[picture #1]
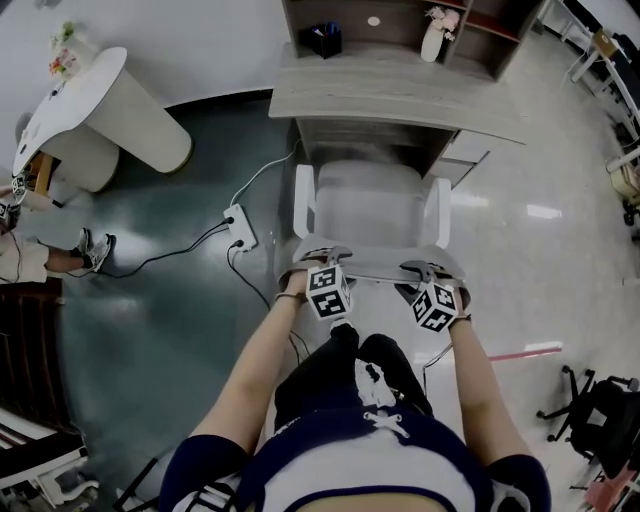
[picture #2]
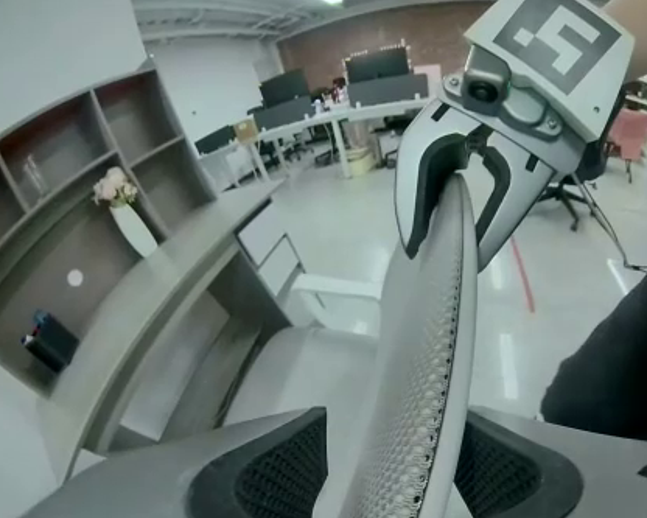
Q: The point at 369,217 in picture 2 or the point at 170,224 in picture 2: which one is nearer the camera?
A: the point at 170,224 in picture 2
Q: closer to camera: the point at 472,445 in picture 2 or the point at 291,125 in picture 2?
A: the point at 472,445 in picture 2
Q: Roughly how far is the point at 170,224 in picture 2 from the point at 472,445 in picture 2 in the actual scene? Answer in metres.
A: 1.07 m
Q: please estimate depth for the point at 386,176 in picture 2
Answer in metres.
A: 2.56 m
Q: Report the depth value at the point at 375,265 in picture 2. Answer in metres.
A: 1.49 m
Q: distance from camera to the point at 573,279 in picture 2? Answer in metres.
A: 0.81 m
